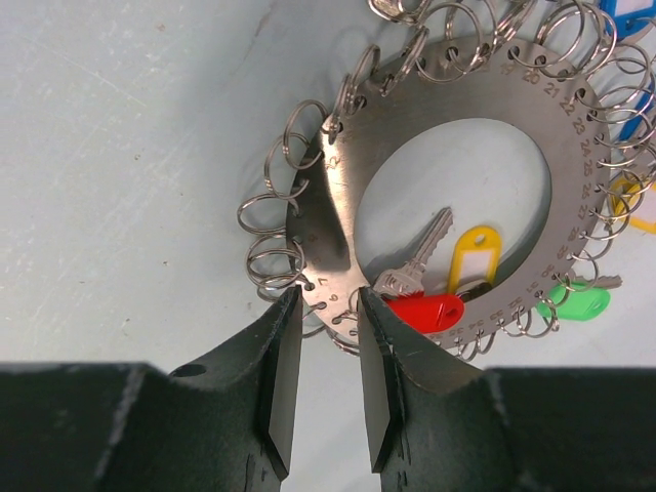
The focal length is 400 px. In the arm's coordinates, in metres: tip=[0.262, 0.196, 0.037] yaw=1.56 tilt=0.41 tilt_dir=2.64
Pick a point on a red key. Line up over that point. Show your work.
Red key: at (428, 315)
Where the gripper would land: (320, 267)
Offset right in the picture ≈ 0.048 m
Offset up in the picture ≈ -0.027 m
Picture right, in the arm's axes = (cos(yaw), sin(yaw)) = (cos(1.56), sin(1.56)) = (0.011, 1.000)
Picture up, in the arm's axes = (-sin(yaw), cos(yaw)) = (-1.000, 0.011)
Move = offset right · picture right + offset up · picture up = 0.048 · (0.011, 1.000) + (-0.027) · (-1.000, 0.011) = (0.028, 0.048) m
Goal = tip + move = (0.262, 0.196) + (0.028, 0.048) = (0.290, 0.244) m
Distance to move = √(0.028² + 0.048²) = 0.056 m
Lined up already (within 0.02 m)? 0.056 ≥ 0.02, so no
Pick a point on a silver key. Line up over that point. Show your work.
Silver key: at (395, 282)
Where the gripper would land: (320, 267)
Offset right in the picture ≈ 0.033 m
Offset up in the picture ≈ -0.012 m
Picture right, in the arm's axes = (cos(yaw), sin(yaw)) = (cos(1.56), sin(1.56)) = (0.011, 1.000)
Picture up, in the arm's axes = (-sin(yaw), cos(yaw)) = (-1.000, 0.011)
Move = offset right · picture right + offset up · picture up = 0.033 · (0.011, 1.000) + (-0.012) · (-1.000, 0.011) = (0.012, 0.033) m
Goal = tip + move = (0.262, 0.196) + (0.012, 0.033) = (0.274, 0.229) m
Distance to move = √(0.012² + 0.033²) = 0.035 m
Lined up already (within 0.02 m)? 0.035 ≥ 0.02, so no
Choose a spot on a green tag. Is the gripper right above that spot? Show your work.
Green tag: at (584, 306)
Where the gripper would land: (320, 267)
Offset right in the picture ≈ 0.147 m
Offset up in the picture ≈ -0.047 m
Picture right, in the arm's axes = (cos(yaw), sin(yaw)) = (cos(1.56), sin(1.56)) = (0.011, 1.000)
Picture up, in the arm's axes = (-sin(yaw), cos(yaw)) = (-1.000, 0.011)
Move = offset right · picture right + offset up · picture up = 0.147 · (0.011, 1.000) + (-0.047) · (-1.000, 0.011) = (0.049, 0.146) m
Goal = tip + move = (0.262, 0.196) + (0.049, 0.146) = (0.311, 0.342) m
Distance to move = √(0.049² + 0.146²) = 0.154 m
Lined up (within 0.02 m)? 0.154 ≥ 0.02, so no
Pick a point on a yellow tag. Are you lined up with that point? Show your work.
Yellow tag: at (477, 255)
Where the gripper would land: (320, 267)
Offset right in the picture ≈ 0.073 m
Offset up in the picture ≈ -0.005 m (measured in the arm's xy plane; from this camera angle, the point appears above the landing spot)
Picture right, in the arm's axes = (cos(yaw), sin(yaw)) = (cos(1.56), sin(1.56)) = (0.011, 1.000)
Picture up, in the arm's axes = (-sin(yaw), cos(yaw)) = (-1.000, 0.011)
Move = offset right · picture right + offset up · picture up = 0.073 · (0.011, 1.000) + (-0.005) · (-1.000, 0.011) = (0.006, 0.073) m
Goal = tip + move = (0.262, 0.196) + (0.006, 0.073) = (0.268, 0.269) m
Distance to move = √(0.006² + 0.073²) = 0.073 m
Lined up (within 0.02 m)? 0.073 ≥ 0.02, so no
